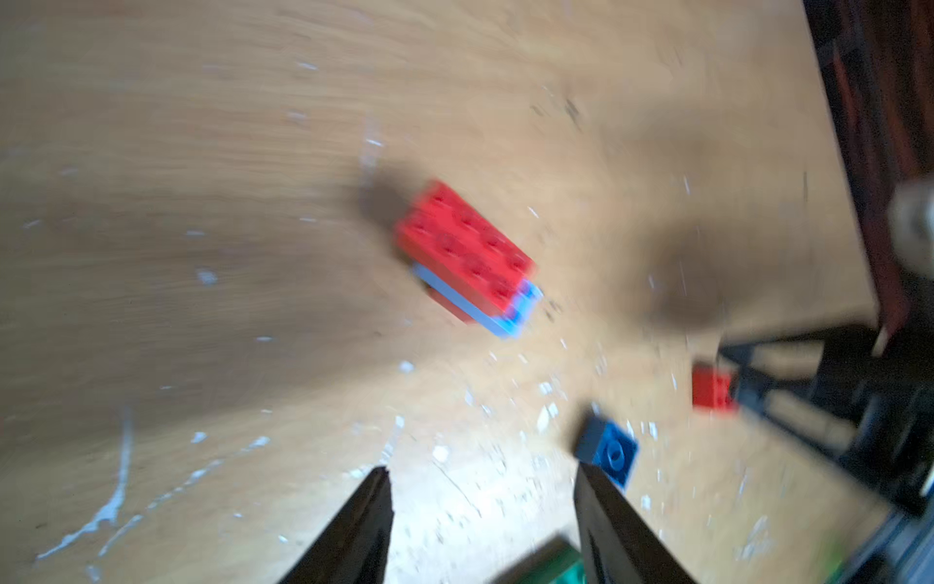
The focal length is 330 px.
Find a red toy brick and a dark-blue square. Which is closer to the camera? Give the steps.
Red toy brick: pixel (445, 236), depth ≈ 15.1 cm
Dark-blue square: pixel (608, 447), depth ≈ 22.4 cm
Comparison: 15.1 < 22.4
Answer: red toy brick
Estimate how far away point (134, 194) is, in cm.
15.6
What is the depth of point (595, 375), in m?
0.252
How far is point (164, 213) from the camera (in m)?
0.159
